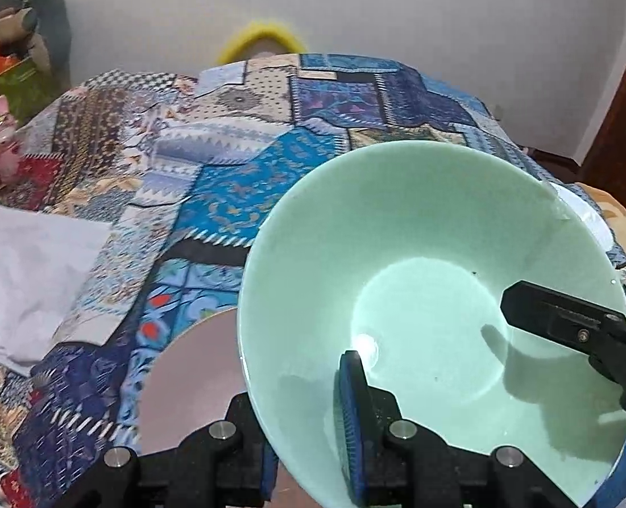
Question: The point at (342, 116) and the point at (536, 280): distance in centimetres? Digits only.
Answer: 51

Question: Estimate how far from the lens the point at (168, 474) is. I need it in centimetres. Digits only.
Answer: 6

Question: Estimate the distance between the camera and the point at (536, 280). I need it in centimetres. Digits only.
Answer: 12

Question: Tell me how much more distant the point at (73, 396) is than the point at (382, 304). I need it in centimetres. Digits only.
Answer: 7

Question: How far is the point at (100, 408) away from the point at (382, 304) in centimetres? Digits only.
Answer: 21

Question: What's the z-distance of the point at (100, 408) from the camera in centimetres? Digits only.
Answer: 20

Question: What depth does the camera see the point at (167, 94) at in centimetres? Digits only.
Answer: 73

